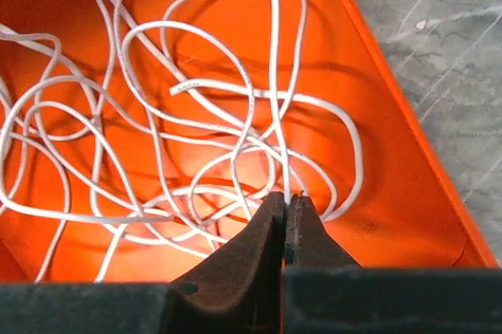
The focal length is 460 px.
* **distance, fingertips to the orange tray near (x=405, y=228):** 5.5 cm
